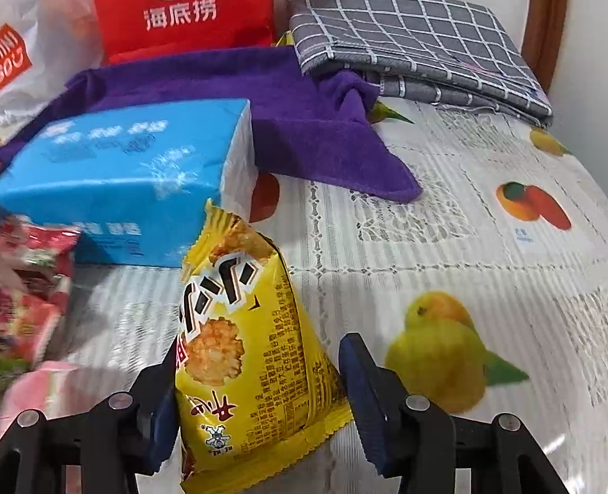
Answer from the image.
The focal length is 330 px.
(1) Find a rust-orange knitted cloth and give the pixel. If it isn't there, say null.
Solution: null
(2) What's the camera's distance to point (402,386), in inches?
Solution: 3.2
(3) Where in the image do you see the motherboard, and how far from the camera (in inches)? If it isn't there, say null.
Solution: null
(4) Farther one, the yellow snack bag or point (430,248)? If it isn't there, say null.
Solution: point (430,248)
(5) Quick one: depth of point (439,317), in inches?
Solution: 5.9
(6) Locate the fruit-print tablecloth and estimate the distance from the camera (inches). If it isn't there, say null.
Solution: (500,276), 6.6 inches
